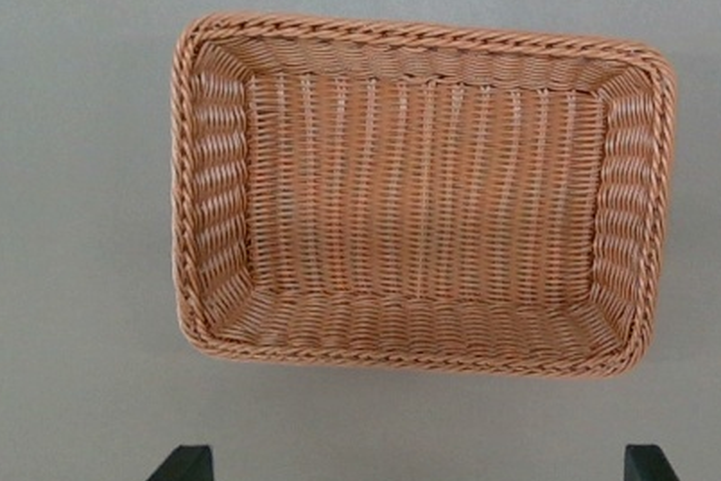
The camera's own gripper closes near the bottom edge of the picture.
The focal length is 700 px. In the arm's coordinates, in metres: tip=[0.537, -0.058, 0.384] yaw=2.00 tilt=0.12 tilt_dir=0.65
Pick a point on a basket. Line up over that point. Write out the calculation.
Basket: pixel (406, 194)
Where the gripper would land: (438, 178)
Error right in the image: about -0.026 m
Error up in the image: about -0.013 m
Image right, in the arm's axes = (cos(yaw), sin(yaw)) = (cos(2.00), sin(2.00)) = (-0.416, 0.909)
Image up, in the arm's axes = (-sin(yaw), cos(yaw)) = (-0.909, -0.416)
Move = error right * image right + error up * image up = -0.026 * (-0.416, 0.909) + (-0.013) * (-0.909, -0.416) = (0.023, -0.018) m
Target = tip + move = (0.537, -0.058) + (0.023, -0.018) = (0.560, -0.076) m
Length of the move = sqrt(0.023^2 + (-0.018)^2) = 0.029 m
Lined up already (within 0.02 m)? 0.029 >= 0.02, so no
